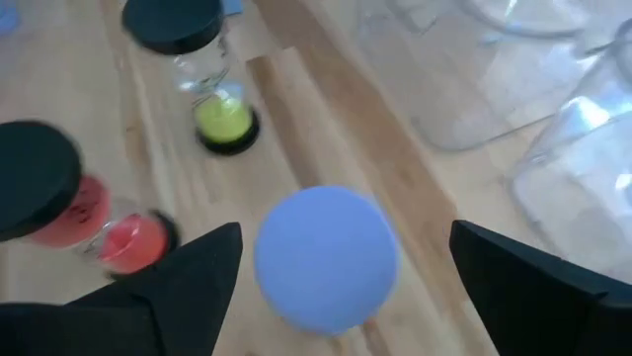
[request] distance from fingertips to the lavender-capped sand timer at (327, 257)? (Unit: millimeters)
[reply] 16 millimeters
